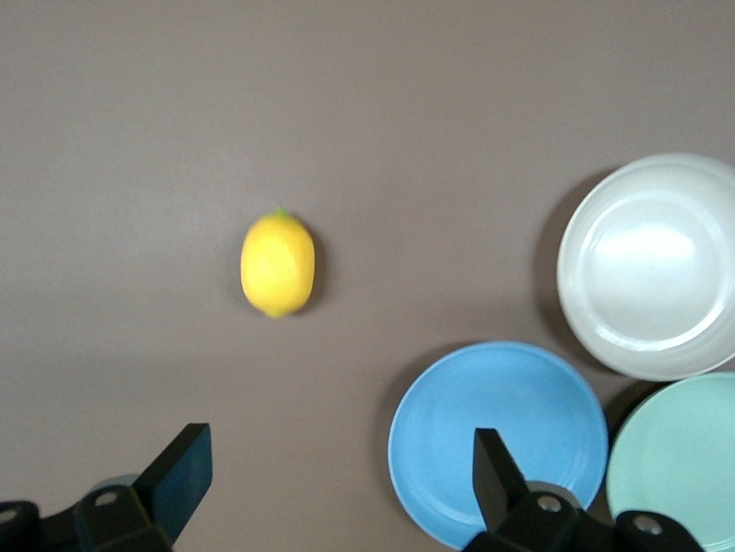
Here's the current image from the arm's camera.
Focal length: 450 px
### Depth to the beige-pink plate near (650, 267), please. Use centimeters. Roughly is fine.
In camera coordinates, the beige-pink plate near (650, 267) has a depth of 41 centimeters.

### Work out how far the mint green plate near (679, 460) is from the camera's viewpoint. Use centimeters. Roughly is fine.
The mint green plate near (679, 460) is at a depth of 42 centimeters.

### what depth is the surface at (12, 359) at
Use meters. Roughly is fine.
Seen from the camera, the surface at (12, 359) lies at a depth of 0.42 meters.

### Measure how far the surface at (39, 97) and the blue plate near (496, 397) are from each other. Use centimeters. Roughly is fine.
The segment joining the surface at (39, 97) and the blue plate near (496, 397) has a length of 51 centimeters.

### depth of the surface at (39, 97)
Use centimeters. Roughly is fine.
In camera coordinates, the surface at (39, 97) has a depth of 41 centimeters.

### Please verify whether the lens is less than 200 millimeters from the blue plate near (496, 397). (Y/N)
N

